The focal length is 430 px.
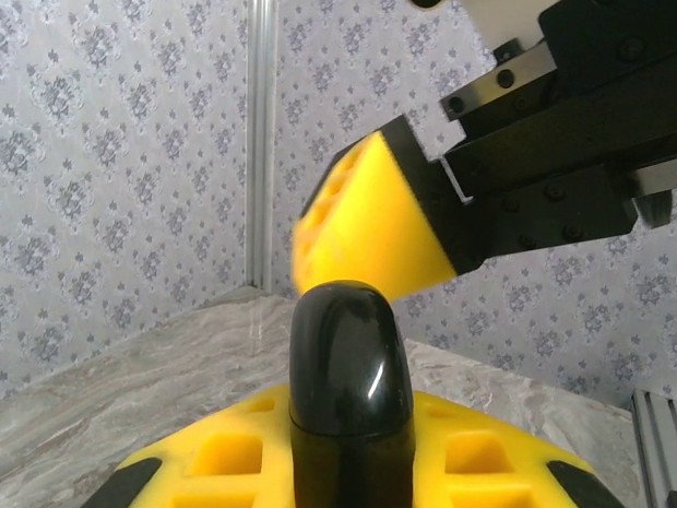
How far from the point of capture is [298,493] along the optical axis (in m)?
0.065

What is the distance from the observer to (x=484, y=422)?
72 millimetres

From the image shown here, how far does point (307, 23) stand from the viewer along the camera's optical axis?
2.530 ft

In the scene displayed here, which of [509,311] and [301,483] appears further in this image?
[509,311]

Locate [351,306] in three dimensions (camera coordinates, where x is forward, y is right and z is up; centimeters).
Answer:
(7.3, 0.2, -0.9)

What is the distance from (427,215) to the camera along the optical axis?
0.147 m

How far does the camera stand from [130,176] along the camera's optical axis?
2.138 feet

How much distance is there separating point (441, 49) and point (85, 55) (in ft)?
1.672

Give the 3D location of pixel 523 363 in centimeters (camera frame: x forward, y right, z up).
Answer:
(72.9, 31.9, -18.8)

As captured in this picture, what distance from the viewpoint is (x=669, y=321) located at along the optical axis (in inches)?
23.97

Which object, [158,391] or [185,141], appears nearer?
[158,391]

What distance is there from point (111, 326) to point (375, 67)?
0.606m

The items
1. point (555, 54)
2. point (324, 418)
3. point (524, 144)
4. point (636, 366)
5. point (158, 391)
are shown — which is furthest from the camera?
point (636, 366)

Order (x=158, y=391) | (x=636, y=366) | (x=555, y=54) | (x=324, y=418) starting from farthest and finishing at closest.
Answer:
1. (x=636, y=366)
2. (x=158, y=391)
3. (x=555, y=54)
4. (x=324, y=418)

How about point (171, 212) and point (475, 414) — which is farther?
point (171, 212)

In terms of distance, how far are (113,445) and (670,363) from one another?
0.761m

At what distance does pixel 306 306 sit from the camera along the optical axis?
3.01 inches

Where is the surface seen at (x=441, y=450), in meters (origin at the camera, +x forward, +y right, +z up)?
(0.064, 0.016, -0.030)

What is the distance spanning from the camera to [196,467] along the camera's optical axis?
0.062 m

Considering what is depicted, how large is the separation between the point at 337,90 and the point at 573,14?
28.05 inches

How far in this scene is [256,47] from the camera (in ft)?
2.635

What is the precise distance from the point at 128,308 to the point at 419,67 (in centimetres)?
61.6

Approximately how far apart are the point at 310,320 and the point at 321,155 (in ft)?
2.551
